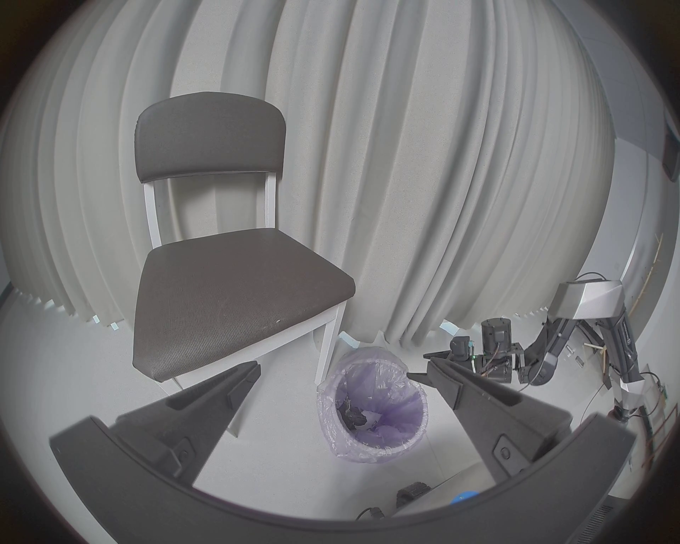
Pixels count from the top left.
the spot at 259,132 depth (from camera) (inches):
15.2
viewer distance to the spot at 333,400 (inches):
13.2
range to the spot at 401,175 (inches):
18.0
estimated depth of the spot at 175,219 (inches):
16.7
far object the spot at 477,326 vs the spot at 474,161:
spot at 477,326
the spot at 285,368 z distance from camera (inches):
23.5
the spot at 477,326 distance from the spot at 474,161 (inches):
41.2
